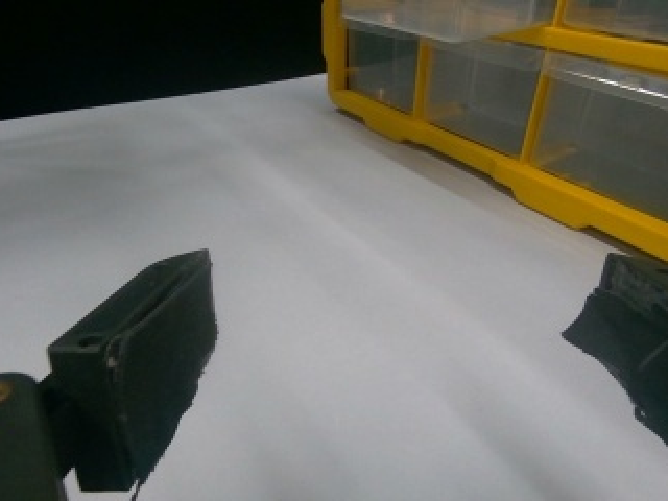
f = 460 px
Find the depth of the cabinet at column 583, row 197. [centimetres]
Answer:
Roughly 29 centimeters.
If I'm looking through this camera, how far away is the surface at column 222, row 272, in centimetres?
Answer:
Depth: 27 centimeters.
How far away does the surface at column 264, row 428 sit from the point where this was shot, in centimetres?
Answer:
Around 18 centimeters.
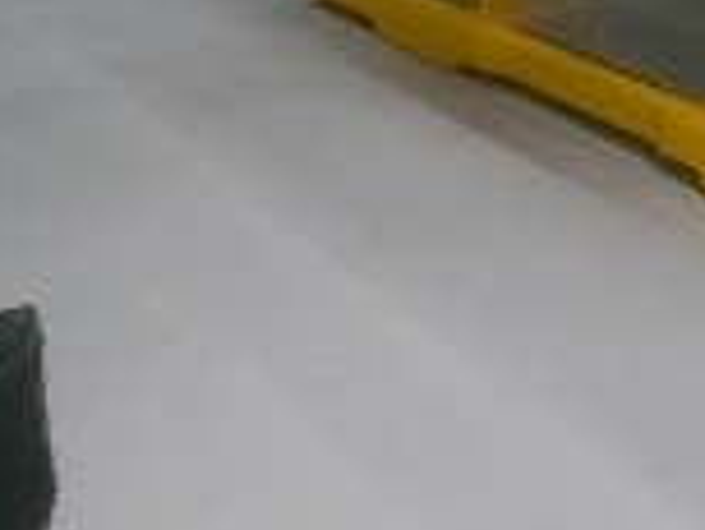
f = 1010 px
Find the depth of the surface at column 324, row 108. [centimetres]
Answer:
Roughly 41 centimeters.
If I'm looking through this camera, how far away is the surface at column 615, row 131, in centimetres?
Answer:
Depth: 40 centimeters.
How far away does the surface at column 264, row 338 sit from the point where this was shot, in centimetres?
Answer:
Around 28 centimeters.
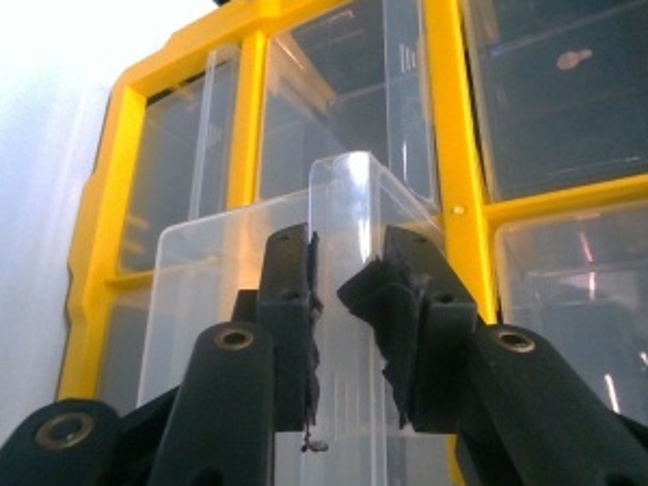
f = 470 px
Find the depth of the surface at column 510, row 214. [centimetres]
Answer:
Roughly 15 centimeters.
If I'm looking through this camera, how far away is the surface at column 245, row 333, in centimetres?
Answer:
Depth: 7 centimeters.
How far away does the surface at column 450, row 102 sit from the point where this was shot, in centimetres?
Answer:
Around 17 centimeters.
